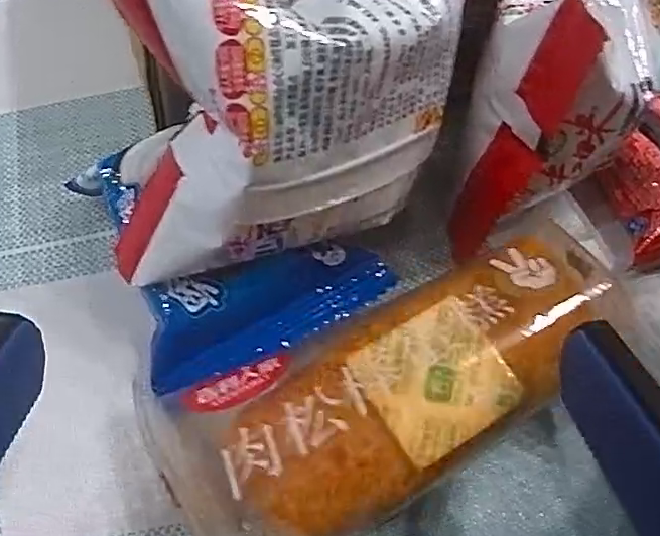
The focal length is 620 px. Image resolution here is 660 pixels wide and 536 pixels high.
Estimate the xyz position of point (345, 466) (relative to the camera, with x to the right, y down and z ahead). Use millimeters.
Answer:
(3, 41, 123)

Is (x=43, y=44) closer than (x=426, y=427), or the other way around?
(x=426, y=427)

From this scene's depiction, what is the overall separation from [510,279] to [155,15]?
3.87 inches

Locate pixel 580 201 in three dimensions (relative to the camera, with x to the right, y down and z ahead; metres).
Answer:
(0.086, -0.020, 0.201)

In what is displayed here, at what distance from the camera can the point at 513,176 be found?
16.5 centimetres

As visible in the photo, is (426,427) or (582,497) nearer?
(426,427)

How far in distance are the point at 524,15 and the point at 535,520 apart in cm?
13.7

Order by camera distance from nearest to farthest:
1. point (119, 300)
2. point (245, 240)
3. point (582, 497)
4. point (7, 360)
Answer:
1. point (7, 360)
2. point (245, 240)
3. point (582, 497)
4. point (119, 300)

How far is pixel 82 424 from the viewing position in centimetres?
16.2

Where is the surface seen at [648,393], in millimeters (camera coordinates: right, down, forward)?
(48, 21, 85)

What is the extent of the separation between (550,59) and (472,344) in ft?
0.233

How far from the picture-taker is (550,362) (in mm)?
137

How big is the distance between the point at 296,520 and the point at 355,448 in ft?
0.064

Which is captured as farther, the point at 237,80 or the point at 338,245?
the point at 338,245

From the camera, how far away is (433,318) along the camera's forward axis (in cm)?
13.8

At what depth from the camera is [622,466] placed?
85 millimetres

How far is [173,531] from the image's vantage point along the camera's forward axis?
151mm

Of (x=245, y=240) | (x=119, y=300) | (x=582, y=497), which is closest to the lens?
(x=245, y=240)

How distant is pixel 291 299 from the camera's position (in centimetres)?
17.1

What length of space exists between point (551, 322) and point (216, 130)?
0.087 meters

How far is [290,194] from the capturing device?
132 millimetres

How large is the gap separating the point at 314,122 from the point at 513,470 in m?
0.112

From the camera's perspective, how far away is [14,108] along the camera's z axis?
8.58 inches
